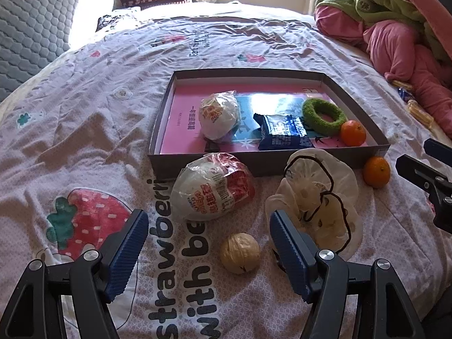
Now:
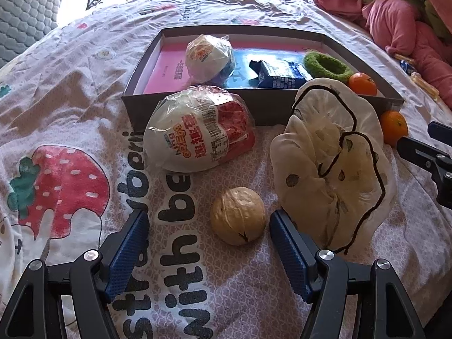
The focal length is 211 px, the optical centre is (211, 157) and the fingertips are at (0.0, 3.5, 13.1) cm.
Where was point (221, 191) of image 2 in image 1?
[228, 235]
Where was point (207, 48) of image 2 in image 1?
[218, 110]
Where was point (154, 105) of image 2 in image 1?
[178, 170]
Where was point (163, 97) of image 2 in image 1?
[184, 163]
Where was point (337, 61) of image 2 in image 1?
[333, 106]
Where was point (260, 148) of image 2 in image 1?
[258, 199]
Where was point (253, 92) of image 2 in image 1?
[255, 154]
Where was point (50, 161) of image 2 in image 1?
[87, 204]
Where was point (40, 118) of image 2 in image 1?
[65, 156]
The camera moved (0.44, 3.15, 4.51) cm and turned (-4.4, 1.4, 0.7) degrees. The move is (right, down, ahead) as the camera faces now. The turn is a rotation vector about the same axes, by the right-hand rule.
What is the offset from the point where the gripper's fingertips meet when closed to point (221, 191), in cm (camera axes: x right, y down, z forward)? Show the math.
In image 1: (228, 235)
Lens distortion: too large to triangulate
Depth by eye ≈ 13.8 cm
Right of the camera = (x - centre x) · depth / focal length = (221 - 211) · 13.8 / 211 = 0.7 cm
Down from the camera = (y - centre y) · depth / focal length = (191 - 157) · 13.8 / 211 = 2.2 cm
From the fingertips = (right, down, depth) - fingertips = (0.7, 2.2, 13.8) - (0.0, 3.5, 13.1) = (0.7, -1.3, 0.7) cm
Would the fingertips close on that exact spot? maybe
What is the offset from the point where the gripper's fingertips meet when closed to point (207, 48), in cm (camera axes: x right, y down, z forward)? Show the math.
In image 1: (218, 110)
Lens distortion: too large to triangulate
Depth by eye ≈ 17.6 cm
Right of the camera ≈ -0.3 cm
Down from the camera ≈ -10.0 cm
From the fingertips = (right, down, depth) - fingertips = (-0.3, -10.0, 17.6) - (0.0, 3.5, 13.1) = (-0.3, -13.5, 4.5) cm
Would the fingertips close on that exact spot? no
